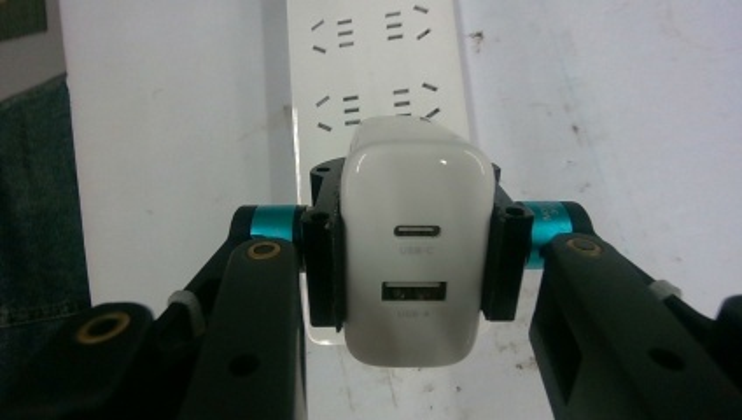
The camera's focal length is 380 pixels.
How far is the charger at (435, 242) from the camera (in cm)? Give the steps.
Real span: about 3.1 cm
Edge pixels: (345, 242), (487, 242)
Span in the image = 487 - 345 = 142 px
Depth = focal length * real span / span in the image = 380 * 3.1 / 142 = 8.3 cm
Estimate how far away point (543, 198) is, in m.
0.20
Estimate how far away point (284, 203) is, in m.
0.22
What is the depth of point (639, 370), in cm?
4.8
